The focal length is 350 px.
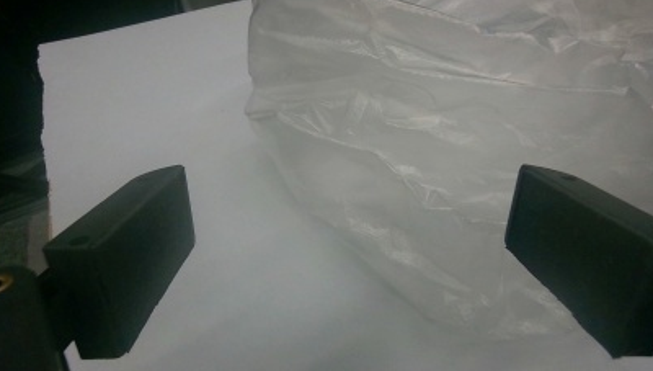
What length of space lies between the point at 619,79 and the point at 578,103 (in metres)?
0.014

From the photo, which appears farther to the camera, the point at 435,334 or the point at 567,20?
the point at 567,20

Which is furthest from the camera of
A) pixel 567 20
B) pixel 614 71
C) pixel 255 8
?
pixel 567 20

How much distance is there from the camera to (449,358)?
0.126 m

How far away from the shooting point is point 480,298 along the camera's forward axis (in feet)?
0.412

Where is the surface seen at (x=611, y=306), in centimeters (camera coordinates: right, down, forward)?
(5.5, 2.3, 6.8)

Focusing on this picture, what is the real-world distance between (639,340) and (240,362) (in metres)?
0.113

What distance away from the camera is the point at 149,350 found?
0.129 metres

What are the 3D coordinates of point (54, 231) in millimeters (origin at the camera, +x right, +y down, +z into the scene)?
(-133, 22, 170)

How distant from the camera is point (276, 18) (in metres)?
0.148

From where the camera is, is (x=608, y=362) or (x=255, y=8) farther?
(x=255, y=8)

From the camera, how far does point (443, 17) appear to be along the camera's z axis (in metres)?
0.120

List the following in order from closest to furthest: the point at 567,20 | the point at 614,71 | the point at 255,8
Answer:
the point at 614,71, the point at 255,8, the point at 567,20

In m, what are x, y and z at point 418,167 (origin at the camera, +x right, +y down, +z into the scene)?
(0.038, -0.007, 0.147)

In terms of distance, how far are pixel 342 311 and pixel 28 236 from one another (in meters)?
1.225

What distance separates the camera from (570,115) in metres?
0.126

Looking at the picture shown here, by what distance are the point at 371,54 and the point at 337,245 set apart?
0.083 metres

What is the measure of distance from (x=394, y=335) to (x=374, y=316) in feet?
0.033

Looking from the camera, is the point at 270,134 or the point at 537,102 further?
the point at 270,134

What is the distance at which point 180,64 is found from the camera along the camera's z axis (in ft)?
0.976

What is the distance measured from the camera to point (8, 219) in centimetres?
104.2

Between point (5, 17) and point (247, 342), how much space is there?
1.677 m

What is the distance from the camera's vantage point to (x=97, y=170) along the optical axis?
201mm
